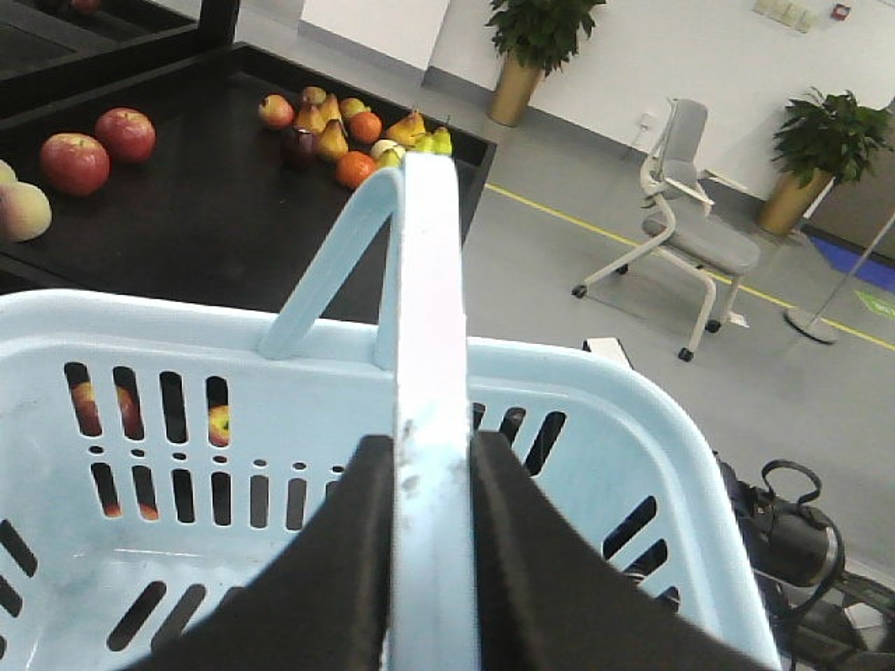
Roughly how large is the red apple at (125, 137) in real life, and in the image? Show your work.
Actual size ≈ 9.2 cm
Edges: (125, 108), (125, 162)
Size in the image = 162 − 108 = 54 px
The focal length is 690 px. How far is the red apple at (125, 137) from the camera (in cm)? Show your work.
Distance from the camera = focal length × actual size / size in the image = 690 × 9.2 / 54 = 117.6 cm
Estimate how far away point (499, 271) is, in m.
3.204
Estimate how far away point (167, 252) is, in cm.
101.1
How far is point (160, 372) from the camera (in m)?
0.257
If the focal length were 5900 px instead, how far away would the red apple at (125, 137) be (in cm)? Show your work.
Distance from the camera = focal length × actual size / size in the image = 5900 × 9.2 / 54 = 1005.2 cm
